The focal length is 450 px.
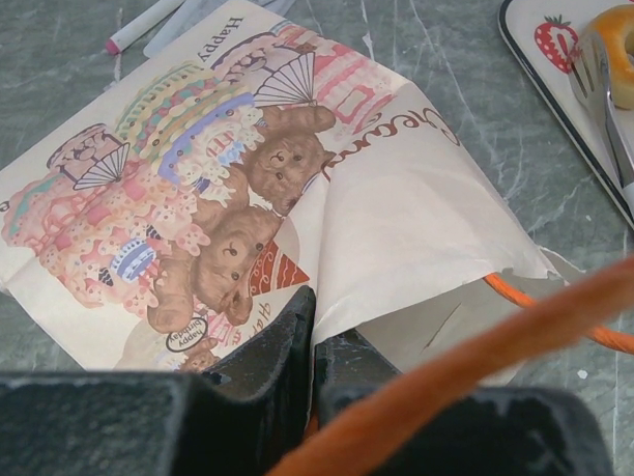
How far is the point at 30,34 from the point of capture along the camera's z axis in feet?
1.301

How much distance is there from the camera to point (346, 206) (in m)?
0.156

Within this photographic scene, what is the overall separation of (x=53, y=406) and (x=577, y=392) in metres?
0.375

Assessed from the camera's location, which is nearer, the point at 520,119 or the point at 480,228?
the point at 480,228

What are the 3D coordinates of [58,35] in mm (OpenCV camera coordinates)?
(-224, -176, 398)

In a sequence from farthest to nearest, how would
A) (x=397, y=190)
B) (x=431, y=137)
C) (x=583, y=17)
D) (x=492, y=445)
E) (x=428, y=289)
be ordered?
(x=583, y=17) → (x=431, y=137) → (x=397, y=190) → (x=428, y=289) → (x=492, y=445)

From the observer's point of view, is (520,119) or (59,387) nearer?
(59,387)

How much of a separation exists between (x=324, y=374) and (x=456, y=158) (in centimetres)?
11.6

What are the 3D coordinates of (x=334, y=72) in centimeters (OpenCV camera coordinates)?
(1.0, -9.2, 25.1)

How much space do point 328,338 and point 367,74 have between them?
0.582 ft

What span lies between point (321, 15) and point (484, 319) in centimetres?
31.0

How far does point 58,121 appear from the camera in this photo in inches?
14.59

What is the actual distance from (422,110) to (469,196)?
0.059m

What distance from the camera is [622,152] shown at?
0.369m

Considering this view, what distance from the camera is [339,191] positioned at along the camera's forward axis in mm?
165

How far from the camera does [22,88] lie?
1.244ft

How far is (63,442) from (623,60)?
47.8cm

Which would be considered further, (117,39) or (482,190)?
(117,39)

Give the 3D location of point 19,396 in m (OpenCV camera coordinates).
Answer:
(-0.023, 0.012, 0.034)

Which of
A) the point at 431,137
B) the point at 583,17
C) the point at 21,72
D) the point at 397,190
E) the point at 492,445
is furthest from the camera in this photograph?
the point at 583,17

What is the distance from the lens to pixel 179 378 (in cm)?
3.6

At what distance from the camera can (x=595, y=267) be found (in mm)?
356

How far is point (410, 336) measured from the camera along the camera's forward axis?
31.6 cm
